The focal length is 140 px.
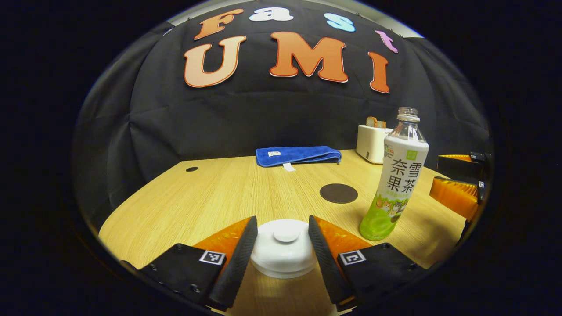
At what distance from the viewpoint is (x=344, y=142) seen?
66.0 centimetres

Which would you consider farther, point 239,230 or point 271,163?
point 271,163

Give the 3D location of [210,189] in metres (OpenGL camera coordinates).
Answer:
(-0.213, -0.101, -0.370)

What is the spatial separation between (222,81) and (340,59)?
0.554 meters

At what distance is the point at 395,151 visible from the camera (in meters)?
0.119

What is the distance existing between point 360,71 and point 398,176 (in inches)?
26.60

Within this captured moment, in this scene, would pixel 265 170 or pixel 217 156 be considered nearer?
pixel 265 170

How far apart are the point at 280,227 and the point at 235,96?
585 mm

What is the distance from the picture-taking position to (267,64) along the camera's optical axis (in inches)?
18.58

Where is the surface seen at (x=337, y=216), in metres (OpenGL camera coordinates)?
(0.114, -0.131, -0.250)

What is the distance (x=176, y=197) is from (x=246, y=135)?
16.50 inches

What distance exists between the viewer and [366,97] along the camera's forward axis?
1.774 feet

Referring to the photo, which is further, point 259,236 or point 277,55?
point 277,55

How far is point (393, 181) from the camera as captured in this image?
0.129 meters

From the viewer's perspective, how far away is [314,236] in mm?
108

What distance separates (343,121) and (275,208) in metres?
0.549

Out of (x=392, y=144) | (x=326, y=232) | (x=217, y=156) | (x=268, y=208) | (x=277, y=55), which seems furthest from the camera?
(x=217, y=156)

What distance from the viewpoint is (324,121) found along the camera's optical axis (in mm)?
604

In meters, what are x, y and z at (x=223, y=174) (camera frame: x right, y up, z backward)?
(-0.215, -0.061, -0.482)

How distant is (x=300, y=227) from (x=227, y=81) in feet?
2.082

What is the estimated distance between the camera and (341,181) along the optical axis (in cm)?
39.6

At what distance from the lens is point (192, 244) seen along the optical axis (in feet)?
0.548

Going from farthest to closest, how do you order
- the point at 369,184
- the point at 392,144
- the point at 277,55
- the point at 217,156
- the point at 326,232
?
the point at 217,156
the point at 277,55
the point at 369,184
the point at 392,144
the point at 326,232
